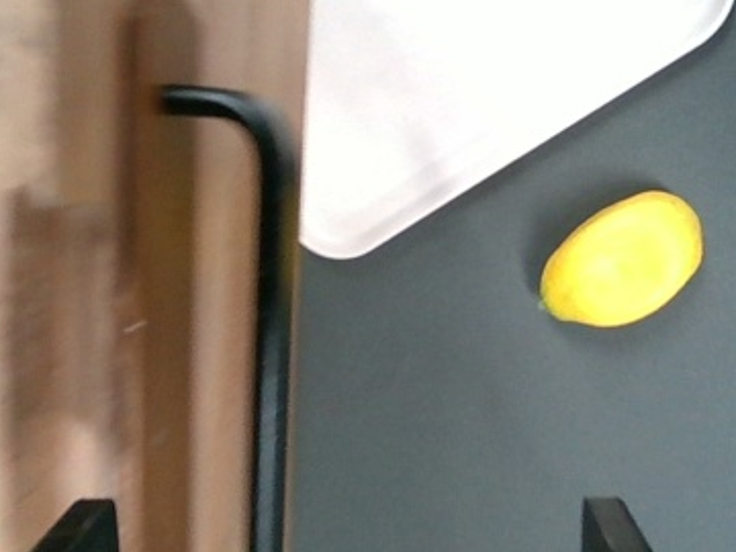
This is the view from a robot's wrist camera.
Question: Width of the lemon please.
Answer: 5.6 cm

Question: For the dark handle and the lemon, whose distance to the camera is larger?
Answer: the lemon

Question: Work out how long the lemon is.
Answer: 8.4 cm

